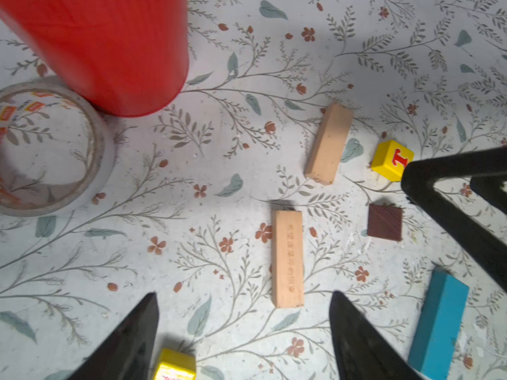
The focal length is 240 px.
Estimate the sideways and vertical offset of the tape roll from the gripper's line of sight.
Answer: To center the tape roll on the tool axis, the gripper moves 16.4 centimetres to the left and 1.7 centimetres up.
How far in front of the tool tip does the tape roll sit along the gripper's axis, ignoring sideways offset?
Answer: Depth-wise, along the approach, the tape roll lies in front of the fingers by 11.7 centimetres.
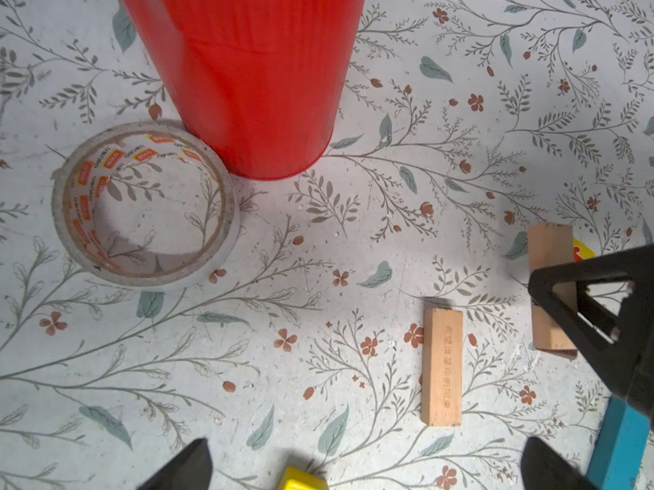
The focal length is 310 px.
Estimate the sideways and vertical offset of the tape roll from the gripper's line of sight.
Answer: To center the tape roll on the tool axis, the gripper moves 13.9 centimetres to the left and 4.2 centimetres up.
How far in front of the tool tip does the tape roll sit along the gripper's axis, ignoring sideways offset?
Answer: Depth-wise, along the approach, the tape roll lies in front of the fingers by 14.1 centimetres.
